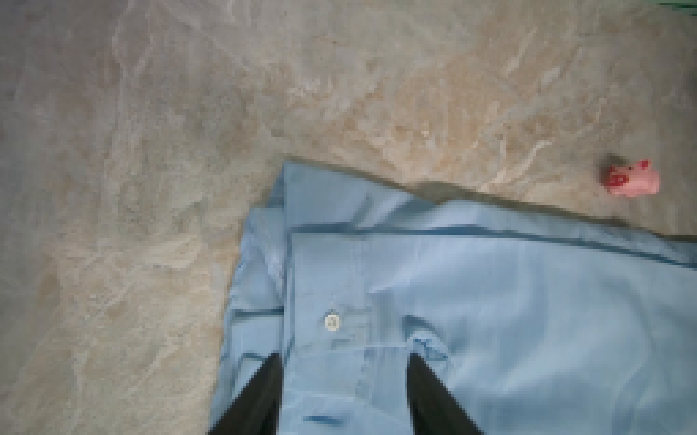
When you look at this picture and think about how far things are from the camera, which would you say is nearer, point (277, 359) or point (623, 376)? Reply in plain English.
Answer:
Comparing how far point (277, 359) and point (623, 376) are from the camera, the nearer is point (277, 359).
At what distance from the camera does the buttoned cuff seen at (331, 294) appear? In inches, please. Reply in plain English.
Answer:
As far as I can tell, the buttoned cuff seen at (331, 294) is 6.7in from the camera.
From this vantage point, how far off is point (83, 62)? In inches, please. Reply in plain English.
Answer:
The distance from the camera to point (83, 62) is 7.7in.
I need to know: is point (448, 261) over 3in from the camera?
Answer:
Yes.
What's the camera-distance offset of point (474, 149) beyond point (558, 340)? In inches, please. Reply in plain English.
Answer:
Point (474, 149) is farther from the camera than point (558, 340) by 1.7in.
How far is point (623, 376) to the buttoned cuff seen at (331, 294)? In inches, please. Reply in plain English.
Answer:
Point (623, 376) and the buttoned cuff seen at (331, 294) sit about 10.2in from each other.
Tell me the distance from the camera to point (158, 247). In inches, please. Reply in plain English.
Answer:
The camera is separated from point (158, 247) by 7.5in.
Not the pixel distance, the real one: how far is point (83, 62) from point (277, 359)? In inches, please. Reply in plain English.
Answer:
From point (83, 62) to point (277, 359) it is 10.7in.
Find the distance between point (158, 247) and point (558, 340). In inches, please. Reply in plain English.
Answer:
The vector from point (158, 247) to point (558, 340) has a length of 13.0in.
